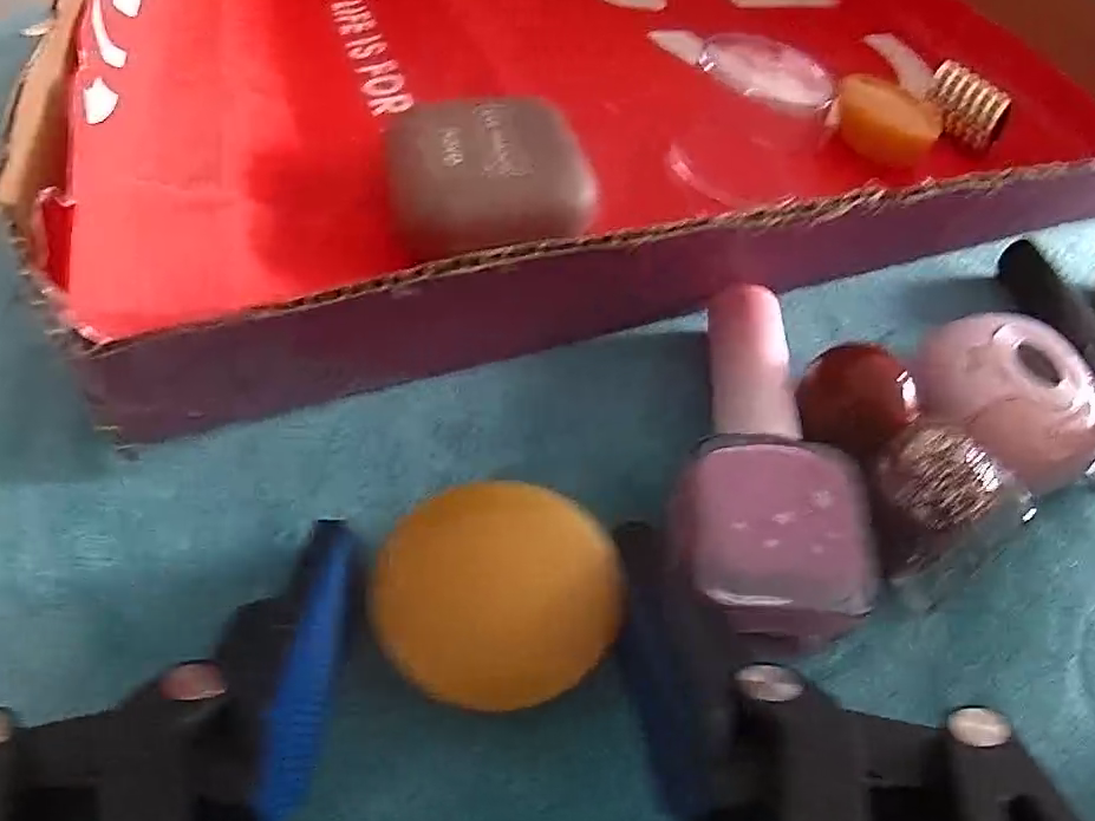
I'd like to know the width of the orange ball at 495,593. 38 millimeters
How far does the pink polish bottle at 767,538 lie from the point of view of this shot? 108 millimeters
